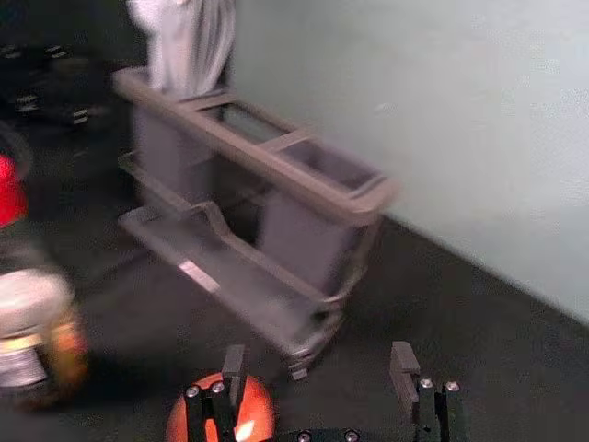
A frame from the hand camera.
Would you say the spot at (215, 76) or the spot at (236, 42) is farther from the camera?
1: the spot at (215, 76)
2: the spot at (236, 42)
2
Depth check: is the spot at (286, 158) in front of the spot at (553, 39) from the camera's point of view?
1: Yes
2: No
1
Which is the more distant of the spot at (292, 215) and the spot at (571, 400)?
1: the spot at (292, 215)
2: the spot at (571, 400)
2
